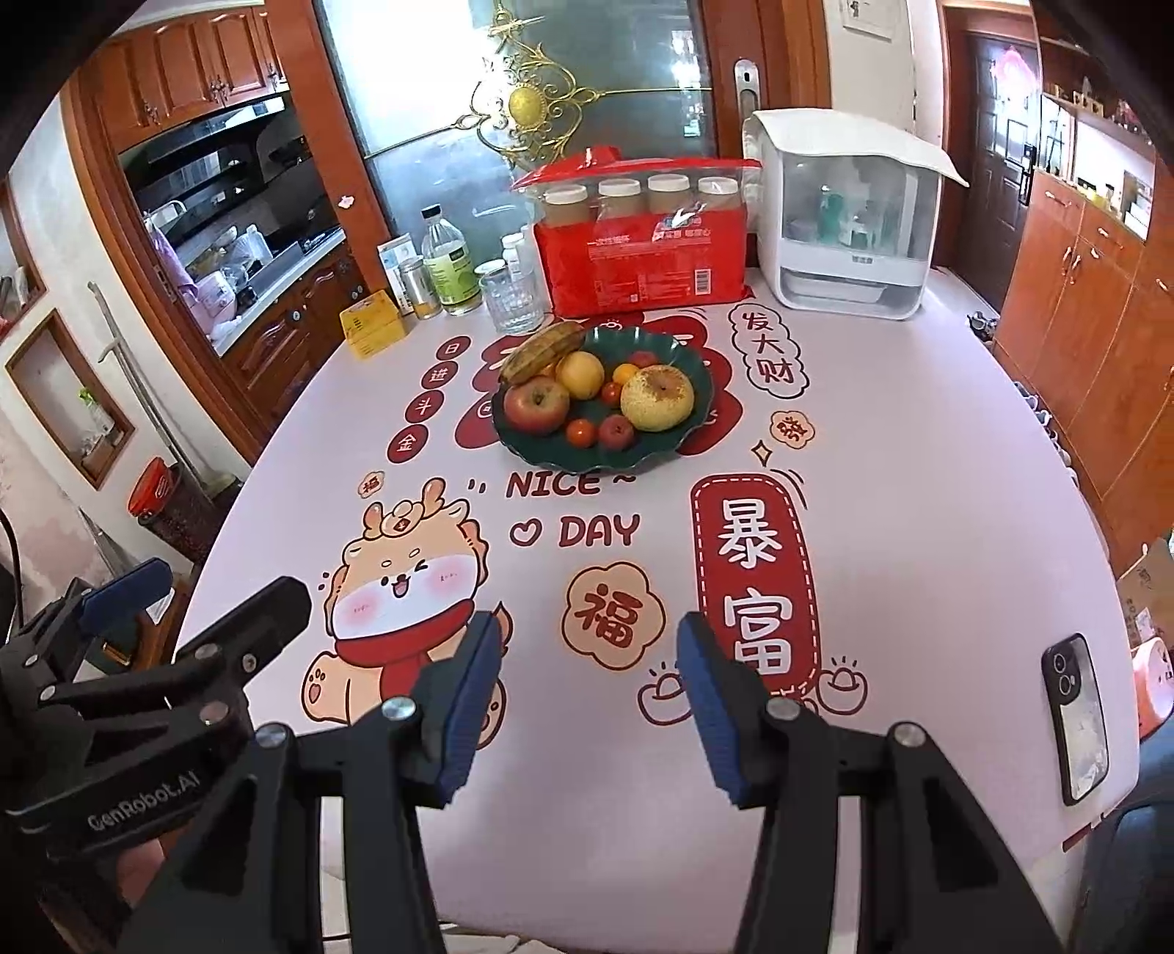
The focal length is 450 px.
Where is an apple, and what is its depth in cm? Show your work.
Pixel: (536, 405)
Edge pixels: (503, 405), (569, 405)
Span in pixels = 569 - 503 = 66 px
True span ≈ 6.6 cm
Distance = focal length · true span / span in pixels = 450 · 6.6 / 66 = 45.0 cm
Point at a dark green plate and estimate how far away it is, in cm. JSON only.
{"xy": [609, 346], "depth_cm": 53.3}
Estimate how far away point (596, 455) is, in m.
0.44
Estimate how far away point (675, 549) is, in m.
0.37
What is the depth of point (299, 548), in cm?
44.2
